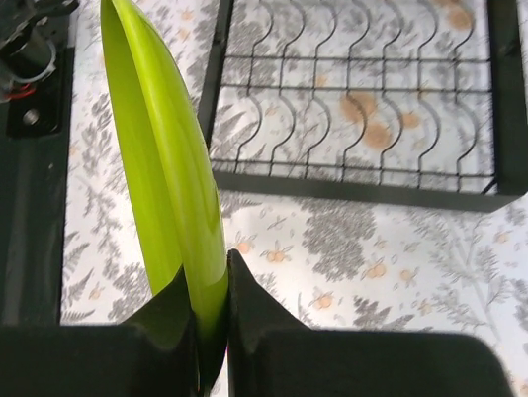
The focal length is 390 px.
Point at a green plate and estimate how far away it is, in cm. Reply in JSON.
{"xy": [163, 148], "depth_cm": 8.7}
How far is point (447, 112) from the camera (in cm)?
40.6
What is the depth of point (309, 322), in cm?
36.6
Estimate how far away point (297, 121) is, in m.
0.430
